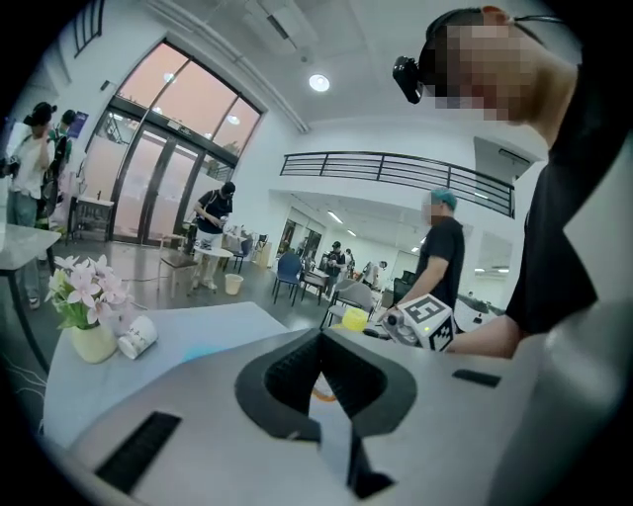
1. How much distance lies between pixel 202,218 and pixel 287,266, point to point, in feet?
5.1 feet
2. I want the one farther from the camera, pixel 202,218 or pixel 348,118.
pixel 348,118
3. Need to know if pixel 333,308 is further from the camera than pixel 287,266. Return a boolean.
false
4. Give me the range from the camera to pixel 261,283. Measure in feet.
10.1 feet
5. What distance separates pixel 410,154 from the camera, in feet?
9.2 feet
